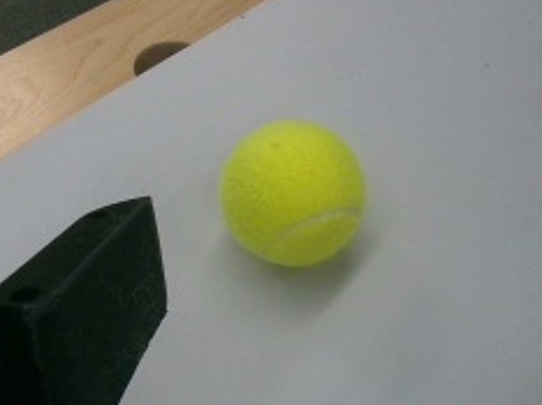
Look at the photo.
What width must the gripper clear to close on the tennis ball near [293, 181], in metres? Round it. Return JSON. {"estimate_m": 0.06}
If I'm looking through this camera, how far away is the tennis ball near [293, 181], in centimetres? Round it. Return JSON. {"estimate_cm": 20}
